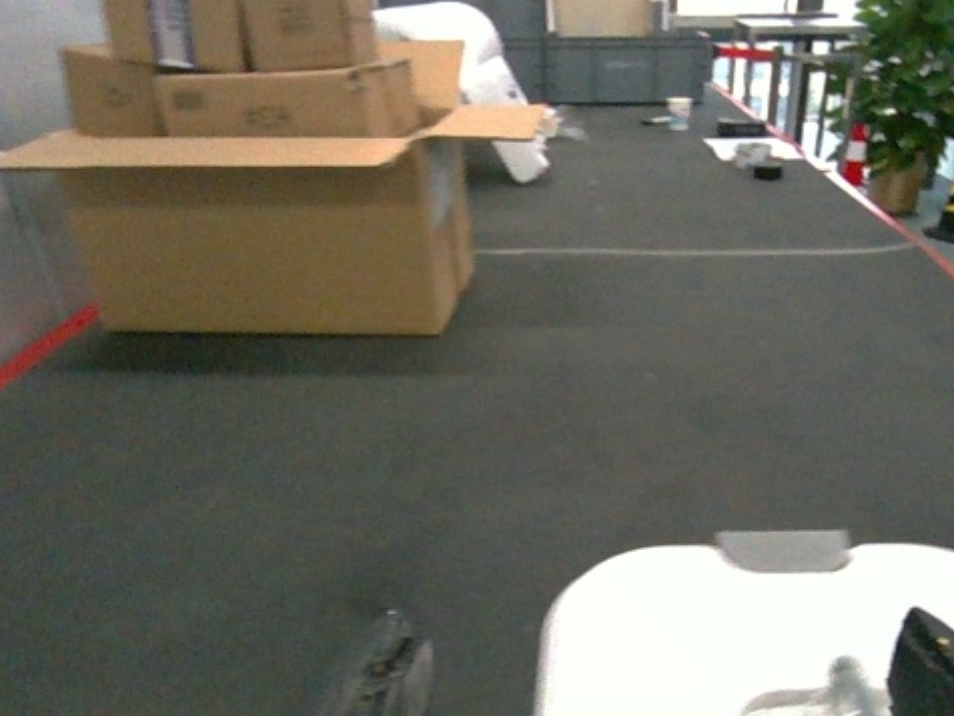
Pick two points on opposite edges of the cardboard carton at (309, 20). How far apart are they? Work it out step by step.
True span ≈ 14.4 cm
Edges: (245, 25), (371, 17)
Span in pixels = √((371 - 245)² + (25 - 17)²) = 126 px
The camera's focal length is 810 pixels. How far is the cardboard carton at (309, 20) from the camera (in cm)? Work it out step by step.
Distance from the camera = focal length × true span / span in pixels = 810 × 14.4 / 126 = 92.6 cm
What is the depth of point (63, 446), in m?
0.837
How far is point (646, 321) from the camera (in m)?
1.106
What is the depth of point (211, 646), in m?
0.583
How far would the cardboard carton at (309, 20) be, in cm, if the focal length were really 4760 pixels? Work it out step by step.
Distance from the camera = focal length × true span / span in pixels = 4760 × 14.4 / 126 = 544.0 cm
